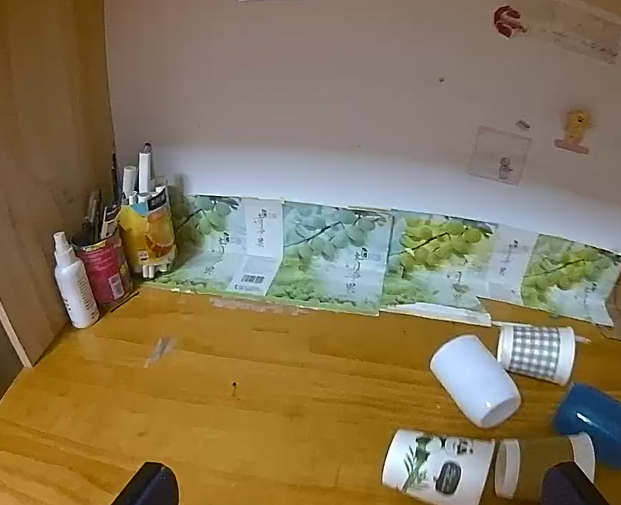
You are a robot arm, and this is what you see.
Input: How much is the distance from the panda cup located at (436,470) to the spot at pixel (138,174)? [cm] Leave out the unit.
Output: 50.9
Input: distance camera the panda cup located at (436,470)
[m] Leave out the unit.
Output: 0.298
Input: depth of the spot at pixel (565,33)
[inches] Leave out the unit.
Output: 16.4
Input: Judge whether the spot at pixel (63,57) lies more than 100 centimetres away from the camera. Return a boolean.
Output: false
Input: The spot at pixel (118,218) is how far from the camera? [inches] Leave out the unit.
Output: 21.9
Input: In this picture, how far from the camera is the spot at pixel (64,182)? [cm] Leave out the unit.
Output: 50.7
